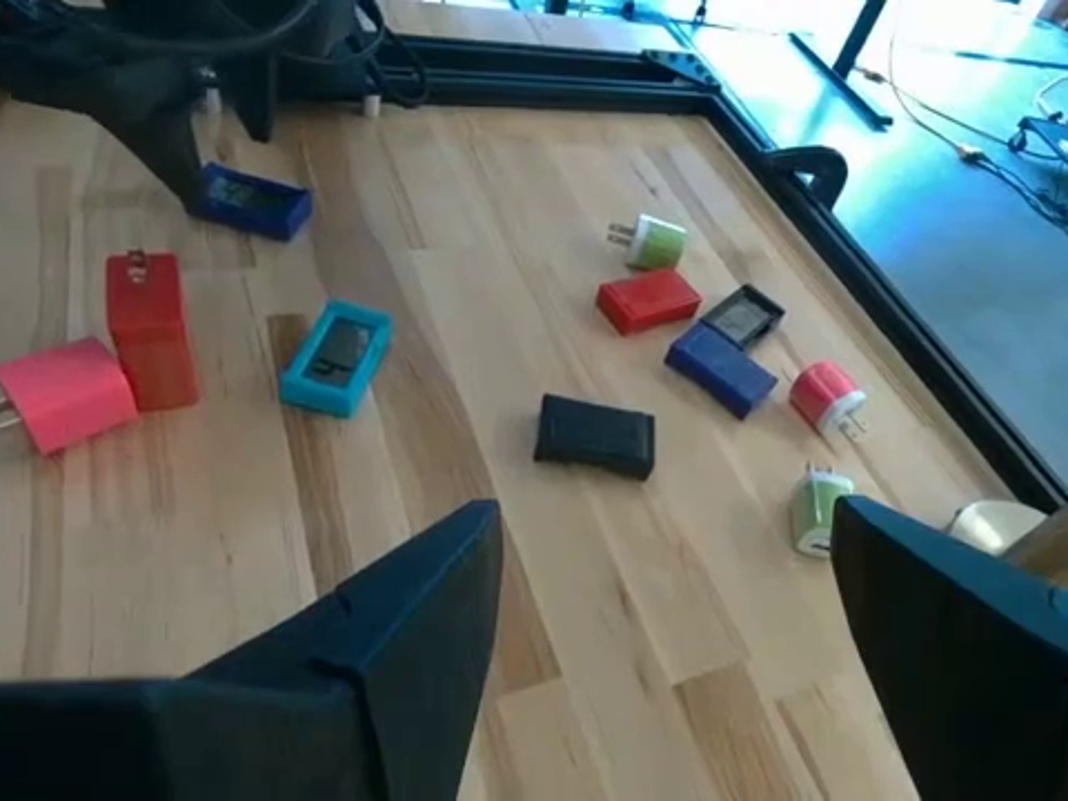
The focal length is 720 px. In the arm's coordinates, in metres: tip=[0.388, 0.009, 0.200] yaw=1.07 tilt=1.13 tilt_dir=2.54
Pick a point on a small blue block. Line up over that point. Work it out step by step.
Small blue block: pixel (710, 359)
Where the gripper would land: below the image
Offset right in the image ≈ 0.090 m
Offset up in the image ≈ 0.256 m
Image right, in the arm's axes = (cos(yaw), sin(yaw)) = (cos(1.07), sin(1.07)) = (0.480, 0.877)
Image up, in the arm's axes = (-sin(yaw), cos(yaw)) = (-0.877, 0.480)
Move = offset right × image right + offset up × image up = 0.090 × (0.480, 0.877) + 0.256 × (-0.877, 0.480) = (-0.181, 0.202) m
New position = tip + move = (0.388, 0.009) + (-0.181, 0.202) = (0.207, 0.211) m
Distance to move = √((-0.181)² + 0.202²) = 0.271 m
Already lined up (within 0.02 m)? 0.271 ≥ 0.02, so no
